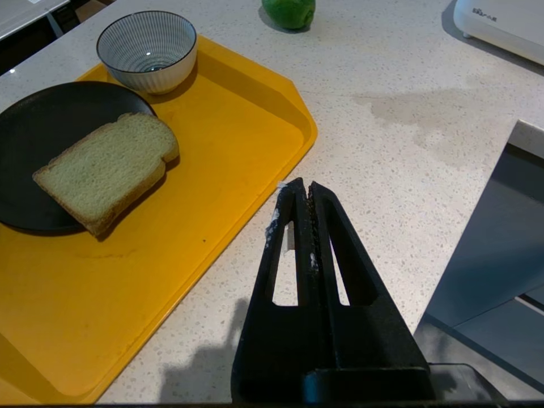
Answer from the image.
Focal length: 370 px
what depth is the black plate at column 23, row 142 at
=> approx. 17 inches
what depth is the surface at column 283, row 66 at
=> approx. 20 inches
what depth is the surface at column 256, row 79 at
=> approx. 18 inches
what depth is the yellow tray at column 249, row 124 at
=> approx. 18 inches
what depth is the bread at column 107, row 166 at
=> approx. 15 inches
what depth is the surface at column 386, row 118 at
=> approx. 18 inches
